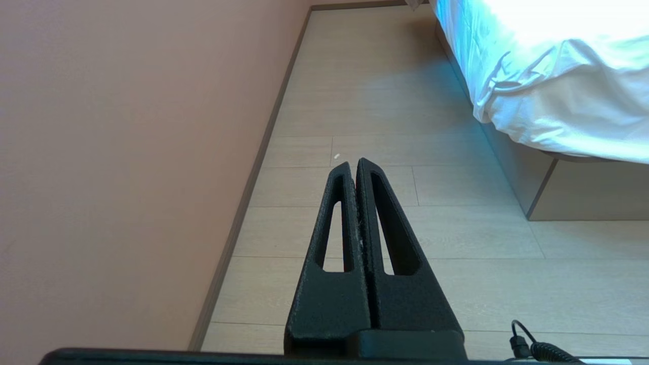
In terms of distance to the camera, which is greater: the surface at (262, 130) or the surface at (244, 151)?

the surface at (262, 130)

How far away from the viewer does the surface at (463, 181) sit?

111.0 centimetres

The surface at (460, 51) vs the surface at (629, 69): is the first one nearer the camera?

no

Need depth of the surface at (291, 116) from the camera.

148.2 centimetres

